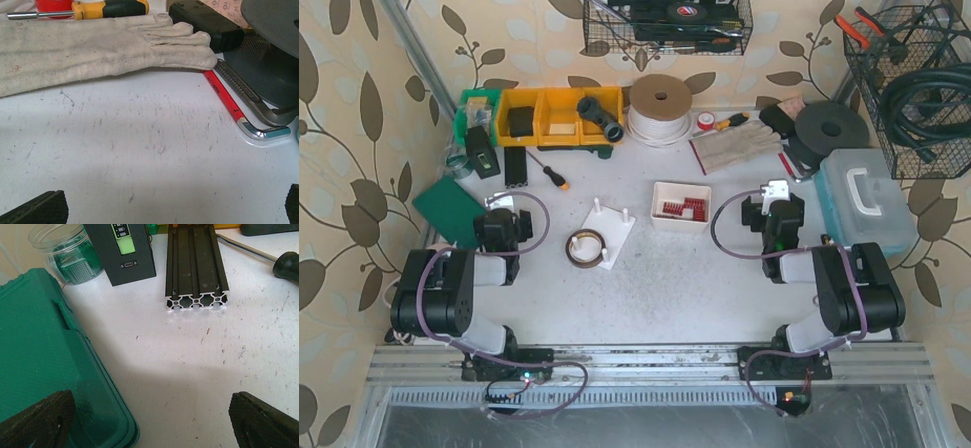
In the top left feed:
In your own frame, how far and which ways do you need to move to touch the glove located at (89, 48), in m?
=> left by 0.089m, up by 0.033m, forward by 0.176m
Operator check: the black disc located at (296, 28) left or right of TCP?
=> right
wrist camera: gripper needs up or down to point at the black disc located at (296, 28)?
=> up
Quick one: is the red-handled wrench located at (227, 101) leftward of the tool tip?
=> nope
How far ahead along the tool axis is the red-handled wrench located at (227, 101) from the TCP, in m?
=> 0.164m
From this vantage point, how far off is the black disc located at (296, 28), in m?
=> 0.258m
